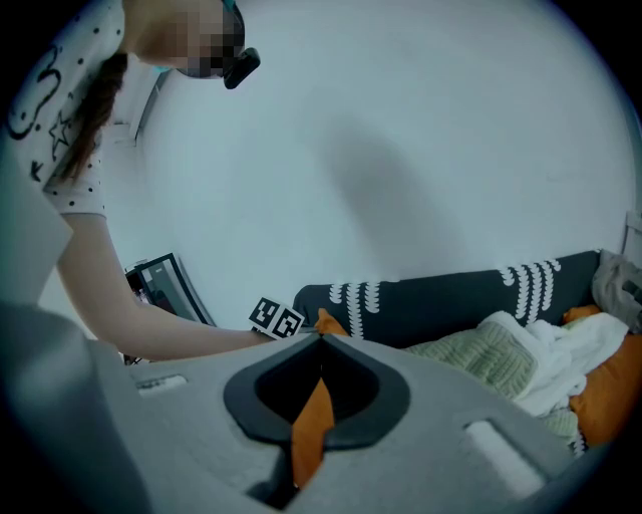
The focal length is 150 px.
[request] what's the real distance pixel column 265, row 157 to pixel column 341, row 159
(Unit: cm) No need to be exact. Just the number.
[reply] 30
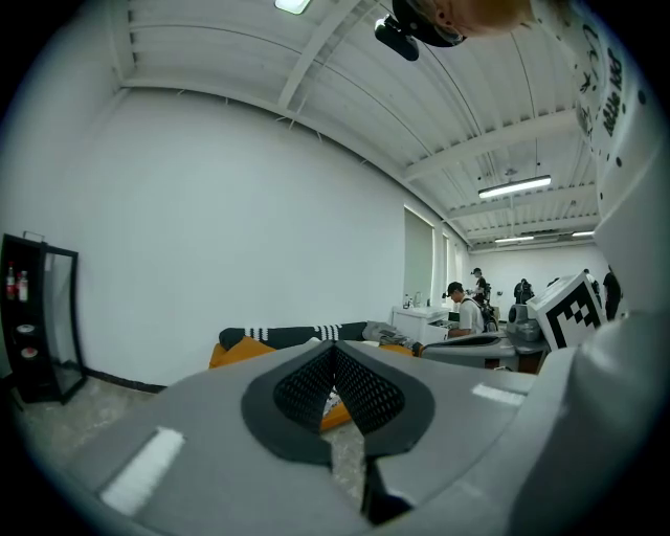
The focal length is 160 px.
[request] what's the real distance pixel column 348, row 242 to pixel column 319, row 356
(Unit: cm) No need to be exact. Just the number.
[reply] 161
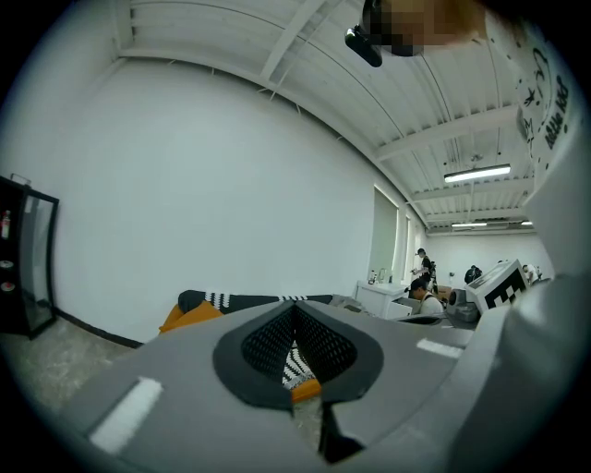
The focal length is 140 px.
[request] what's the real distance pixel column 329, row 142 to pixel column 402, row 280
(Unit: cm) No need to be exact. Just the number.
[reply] 354
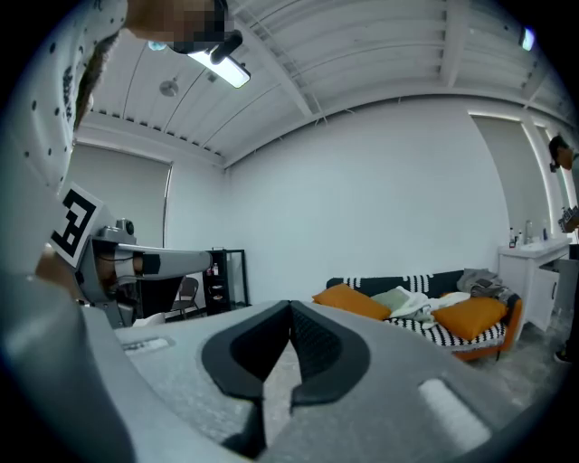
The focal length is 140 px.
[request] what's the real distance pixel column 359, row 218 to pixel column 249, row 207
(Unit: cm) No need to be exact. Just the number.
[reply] 161
